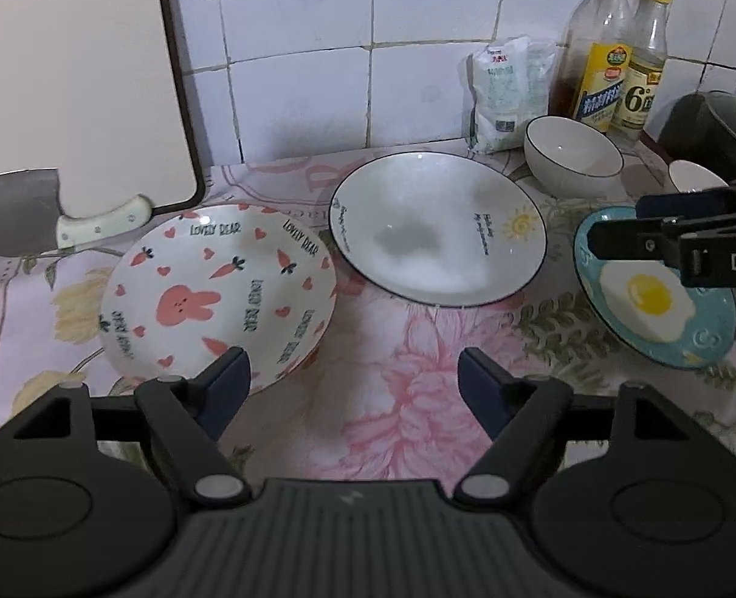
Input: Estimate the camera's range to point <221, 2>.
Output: 33.4 cm
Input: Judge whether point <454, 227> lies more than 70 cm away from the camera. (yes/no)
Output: No
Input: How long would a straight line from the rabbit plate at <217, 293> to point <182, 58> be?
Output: 23.2 cm
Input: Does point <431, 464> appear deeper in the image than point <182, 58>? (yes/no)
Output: No
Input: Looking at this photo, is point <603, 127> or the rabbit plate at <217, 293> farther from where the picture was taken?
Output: Point <603, 127>
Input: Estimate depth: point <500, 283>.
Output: 36.9 cm
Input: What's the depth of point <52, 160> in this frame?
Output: 35.1 cm
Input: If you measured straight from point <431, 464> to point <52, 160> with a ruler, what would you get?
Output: 43.1 cm
